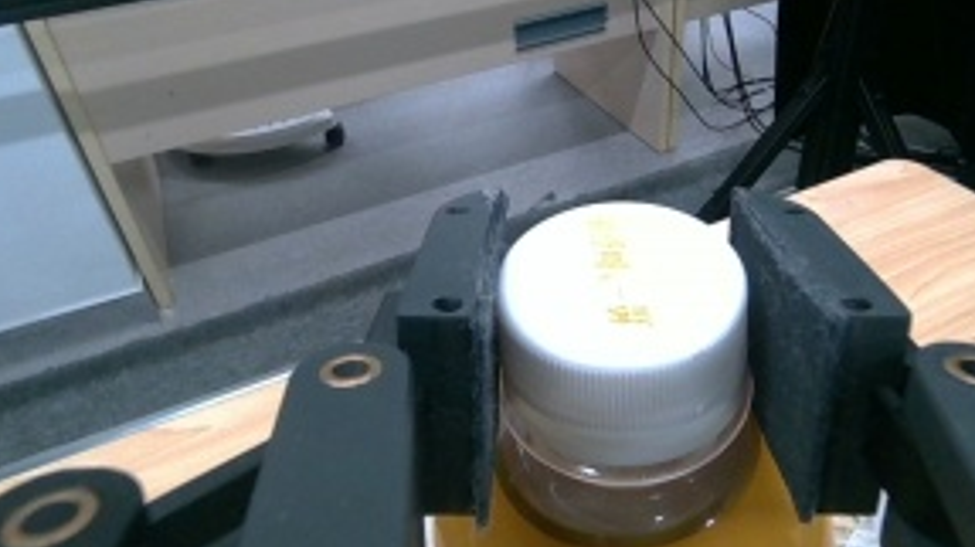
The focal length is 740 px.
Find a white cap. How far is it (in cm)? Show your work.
Location: (623, 276)
Opposite edges: (501, 336), (742, 336)
Size in pixels = 742 − 501 = 241 px
Physical size ≈ 2.7 cm
Distance from the camera = focal length × physical size / size in pixels = 740 × 2.7 / 241 = 8.3 cm
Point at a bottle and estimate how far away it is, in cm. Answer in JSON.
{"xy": [643, 524], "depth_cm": 8.4}
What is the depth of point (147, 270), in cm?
138.9
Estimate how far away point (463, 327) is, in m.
0.074
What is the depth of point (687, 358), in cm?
7.9
